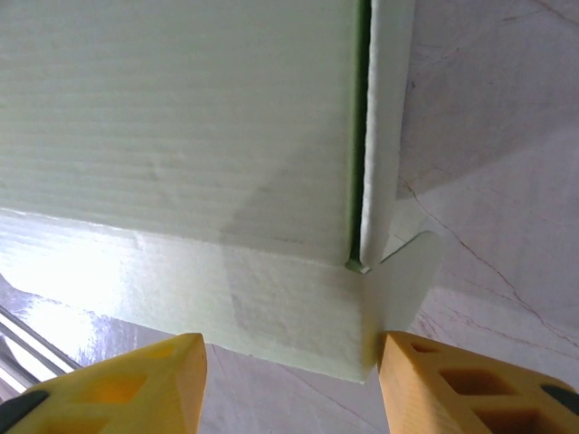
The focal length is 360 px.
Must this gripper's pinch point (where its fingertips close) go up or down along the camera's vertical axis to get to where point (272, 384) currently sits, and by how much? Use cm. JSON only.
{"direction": "down", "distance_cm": 3.7}

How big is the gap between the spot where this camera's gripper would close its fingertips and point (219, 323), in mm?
20

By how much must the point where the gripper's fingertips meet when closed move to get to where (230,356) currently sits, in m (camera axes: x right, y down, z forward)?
(-0.026, 0.027, 0.066)

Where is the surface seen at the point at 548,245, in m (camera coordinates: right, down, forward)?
(0.071, 0.007, 0.094)

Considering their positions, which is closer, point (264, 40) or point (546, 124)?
point (264, 40)

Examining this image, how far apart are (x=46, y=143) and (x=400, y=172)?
100 millimetres

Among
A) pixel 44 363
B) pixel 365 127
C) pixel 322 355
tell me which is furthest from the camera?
pixel 44 363

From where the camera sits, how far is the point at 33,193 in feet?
0.347

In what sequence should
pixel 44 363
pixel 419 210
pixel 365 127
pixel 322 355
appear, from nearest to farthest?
pixel 365 127
pixel 322 355
pixel 419 210
pixel 44 363

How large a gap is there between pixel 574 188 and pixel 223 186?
0.087 m

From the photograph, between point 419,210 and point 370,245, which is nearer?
point 370,245

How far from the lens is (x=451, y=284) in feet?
0.355

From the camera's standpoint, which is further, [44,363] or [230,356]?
[44,363]

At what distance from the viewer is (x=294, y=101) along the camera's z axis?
6.6 cm

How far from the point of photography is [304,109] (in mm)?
65

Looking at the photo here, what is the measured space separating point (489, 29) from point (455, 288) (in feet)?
0.234

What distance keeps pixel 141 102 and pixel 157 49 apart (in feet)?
0.040

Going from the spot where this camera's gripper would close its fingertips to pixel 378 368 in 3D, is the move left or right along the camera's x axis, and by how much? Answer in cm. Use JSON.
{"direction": "right", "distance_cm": 2.3}

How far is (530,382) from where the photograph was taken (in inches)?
2.49

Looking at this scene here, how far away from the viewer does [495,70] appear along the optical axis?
0.087 metres

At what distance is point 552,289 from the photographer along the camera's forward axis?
97 millimetres

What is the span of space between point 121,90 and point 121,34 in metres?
0.012

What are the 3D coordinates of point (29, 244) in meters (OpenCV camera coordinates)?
(-0.086, 0.009, 0.118)

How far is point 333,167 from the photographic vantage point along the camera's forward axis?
0.218 ft

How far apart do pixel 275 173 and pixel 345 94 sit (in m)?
0.020

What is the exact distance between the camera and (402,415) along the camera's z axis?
7.5 centimetres

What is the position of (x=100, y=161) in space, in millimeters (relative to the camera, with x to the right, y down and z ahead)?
(-47, -14, 90)
